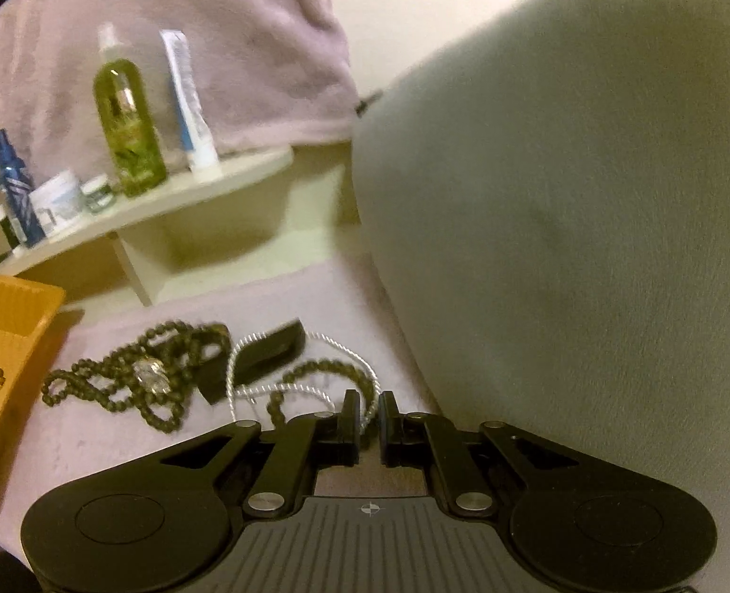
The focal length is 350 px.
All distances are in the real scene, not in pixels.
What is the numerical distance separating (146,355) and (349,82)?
0.894 ft

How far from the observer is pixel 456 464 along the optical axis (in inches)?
2.62

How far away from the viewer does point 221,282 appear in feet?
1.028

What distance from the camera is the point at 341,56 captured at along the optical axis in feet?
0.847

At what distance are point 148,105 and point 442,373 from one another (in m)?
0.334

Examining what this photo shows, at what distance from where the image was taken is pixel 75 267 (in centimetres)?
34.2

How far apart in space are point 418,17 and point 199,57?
0.208 meters

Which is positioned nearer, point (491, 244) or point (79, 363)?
point (491, 244)

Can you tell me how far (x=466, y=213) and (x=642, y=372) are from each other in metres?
0.082

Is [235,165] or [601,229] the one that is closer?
[601,229]

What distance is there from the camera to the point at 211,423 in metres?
0.183

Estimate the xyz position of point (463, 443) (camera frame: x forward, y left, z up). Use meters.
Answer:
(0.077, -0.023, -0.035)

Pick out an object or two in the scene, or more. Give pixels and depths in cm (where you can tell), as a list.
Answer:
- pink towel [323, 295]: 26.1 cm
- silver chain [295, 387]

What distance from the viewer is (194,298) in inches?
11.43

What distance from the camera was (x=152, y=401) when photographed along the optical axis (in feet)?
0.615

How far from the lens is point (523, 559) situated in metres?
0.038

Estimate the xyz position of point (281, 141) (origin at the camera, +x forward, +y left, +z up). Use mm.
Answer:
(286, 73, 137)

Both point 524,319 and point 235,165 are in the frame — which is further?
point 235,165
